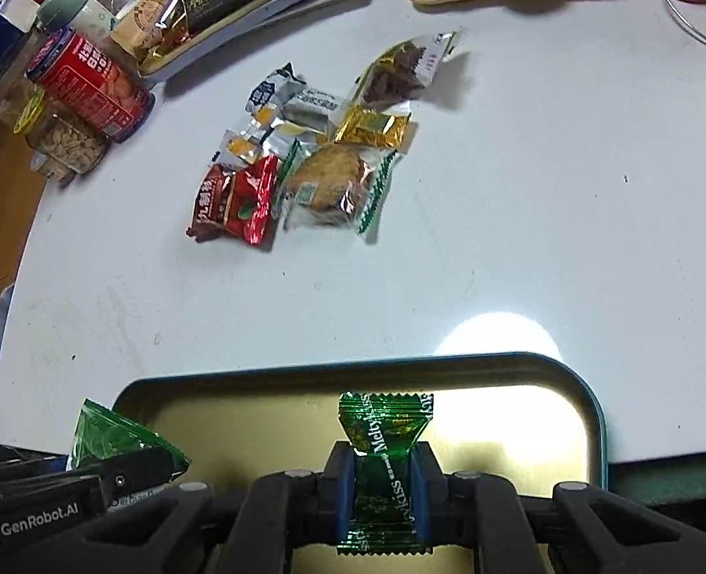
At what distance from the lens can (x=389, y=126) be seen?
1.042ft

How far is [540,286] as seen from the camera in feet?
0.80

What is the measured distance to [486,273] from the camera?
0.26 metres

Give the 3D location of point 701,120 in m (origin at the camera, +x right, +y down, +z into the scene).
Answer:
(0.211, -0.110, 0.229)

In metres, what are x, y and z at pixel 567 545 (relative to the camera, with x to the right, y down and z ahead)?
(0.037, 0.045, 0.070)

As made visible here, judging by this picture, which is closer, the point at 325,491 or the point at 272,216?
the point at 325,491

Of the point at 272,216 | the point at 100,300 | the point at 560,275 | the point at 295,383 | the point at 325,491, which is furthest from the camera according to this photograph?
the point at 100,300

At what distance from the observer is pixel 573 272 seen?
23.7 cm

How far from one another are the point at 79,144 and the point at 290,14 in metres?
0.30

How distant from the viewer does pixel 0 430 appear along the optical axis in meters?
0.46

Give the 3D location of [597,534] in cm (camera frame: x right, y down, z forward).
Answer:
(3.9, 3.9, 6.2)

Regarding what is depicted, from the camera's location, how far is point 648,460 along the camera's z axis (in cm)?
18.8

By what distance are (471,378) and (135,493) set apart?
0.17 m

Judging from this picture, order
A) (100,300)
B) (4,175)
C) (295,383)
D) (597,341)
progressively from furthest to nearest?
1. (4,175)
2. (100,300)
3. (295,383)
4. (597,341)

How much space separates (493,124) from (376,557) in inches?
10.62

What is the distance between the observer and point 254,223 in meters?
0.33

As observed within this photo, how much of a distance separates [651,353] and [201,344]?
290 millimetres

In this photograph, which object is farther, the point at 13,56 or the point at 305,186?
the point at 13,56

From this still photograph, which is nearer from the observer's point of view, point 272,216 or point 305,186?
point 305,186

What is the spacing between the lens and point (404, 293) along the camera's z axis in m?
0.28

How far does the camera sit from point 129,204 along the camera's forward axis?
1.516ft

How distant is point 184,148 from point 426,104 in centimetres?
25.1

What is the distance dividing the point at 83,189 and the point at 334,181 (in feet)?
1.34
